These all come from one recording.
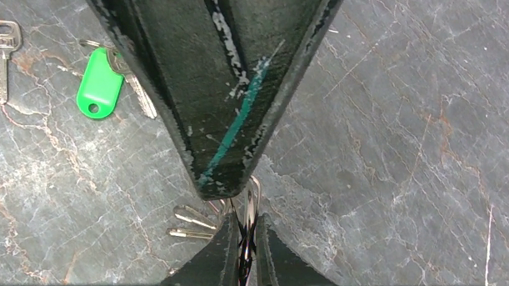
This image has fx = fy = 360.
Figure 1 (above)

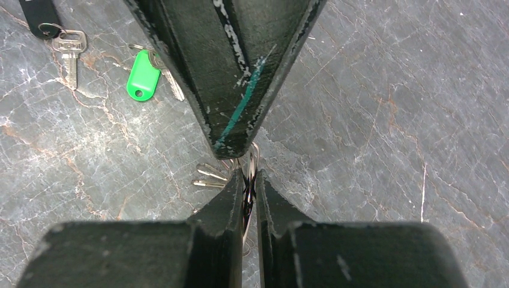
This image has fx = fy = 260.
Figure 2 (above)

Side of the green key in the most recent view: left.
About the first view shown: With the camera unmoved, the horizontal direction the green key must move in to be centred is right.
